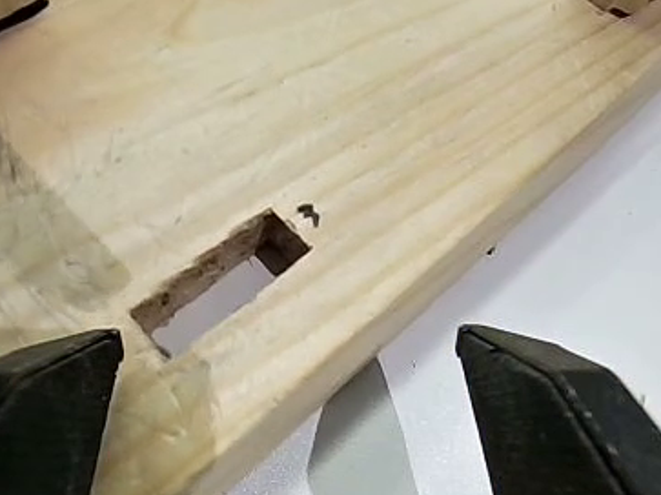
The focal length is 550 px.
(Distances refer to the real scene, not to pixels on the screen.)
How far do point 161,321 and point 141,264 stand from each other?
1.3 centimetres

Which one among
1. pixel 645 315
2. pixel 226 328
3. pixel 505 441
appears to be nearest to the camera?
pixel 505 441

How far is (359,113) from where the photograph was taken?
147 millimetres

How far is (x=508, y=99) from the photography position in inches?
5.98

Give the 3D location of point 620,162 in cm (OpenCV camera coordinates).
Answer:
(8.0, -2.3, 16.7)

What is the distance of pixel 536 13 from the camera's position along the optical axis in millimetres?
172

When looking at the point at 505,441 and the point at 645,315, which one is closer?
the point at 505,441

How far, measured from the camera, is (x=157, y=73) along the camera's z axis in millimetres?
144

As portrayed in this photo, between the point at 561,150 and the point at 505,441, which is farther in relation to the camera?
the point at 561,150

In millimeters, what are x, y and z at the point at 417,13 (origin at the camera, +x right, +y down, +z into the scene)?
(24, -66, 170)

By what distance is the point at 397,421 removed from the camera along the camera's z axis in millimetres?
123

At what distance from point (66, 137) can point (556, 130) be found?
0.116 meters

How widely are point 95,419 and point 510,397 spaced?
0.214 ft

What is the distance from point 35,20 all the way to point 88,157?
1.98 inches

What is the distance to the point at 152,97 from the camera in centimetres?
13.9

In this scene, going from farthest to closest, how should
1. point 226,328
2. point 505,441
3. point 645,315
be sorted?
1. point 645,315
2. point 226,328
3. point 505,441

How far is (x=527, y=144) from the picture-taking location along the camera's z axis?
14.4cm

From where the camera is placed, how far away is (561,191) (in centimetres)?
15.9

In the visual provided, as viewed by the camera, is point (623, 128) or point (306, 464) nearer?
point (306, 464)

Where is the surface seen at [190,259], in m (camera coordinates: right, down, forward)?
(-0.029, 0.002, 0.112)

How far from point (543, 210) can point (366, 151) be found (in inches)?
2.03

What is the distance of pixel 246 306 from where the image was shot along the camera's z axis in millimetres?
112

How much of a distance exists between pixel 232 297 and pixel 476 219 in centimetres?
5.8
